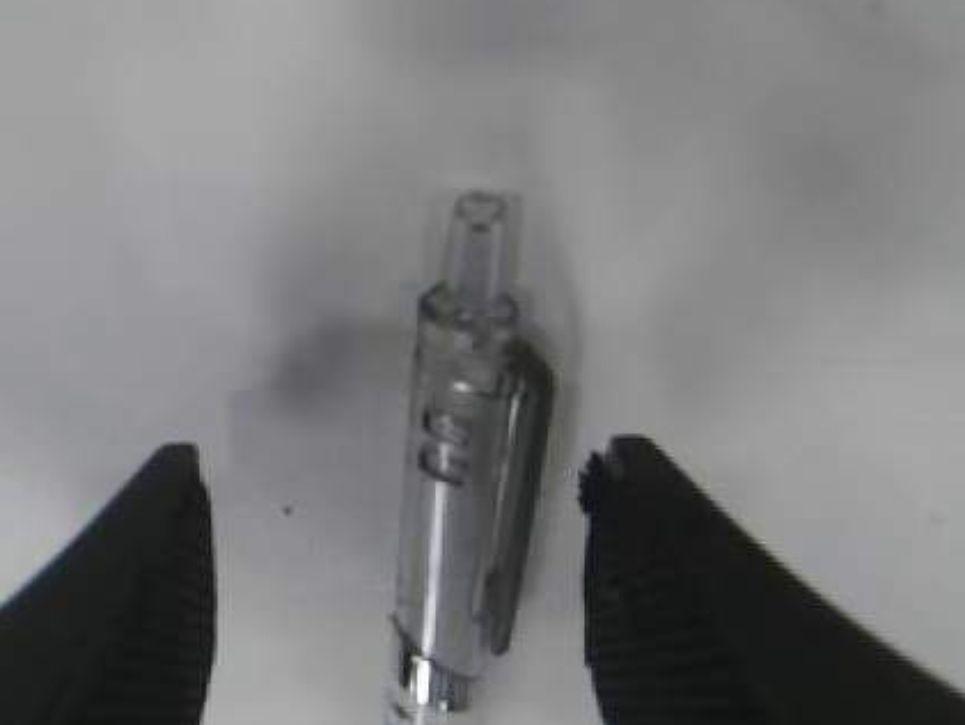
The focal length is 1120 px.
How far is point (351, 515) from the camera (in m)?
0.138
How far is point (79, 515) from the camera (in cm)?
13.9
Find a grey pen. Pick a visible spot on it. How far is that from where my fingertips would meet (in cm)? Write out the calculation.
Where the fingertips would meet: pixel (392, 472), depth ≈ 12.1 cm
Grey pen: pixel (482, 384), depth ≈ 12.0 cm
Forward = object depth - fingertip depth = 12.0 - 12.1 = -0.1 cm
Right of the fingertips ≈ 1.0 cm
Down from the fingertips ≈ -1.0 cm
Total distance = √(forward² + right² + down²) = √((-0.1)² + 1.0² + (-1.0)²) = 1.4 cm
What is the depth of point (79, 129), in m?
0.119
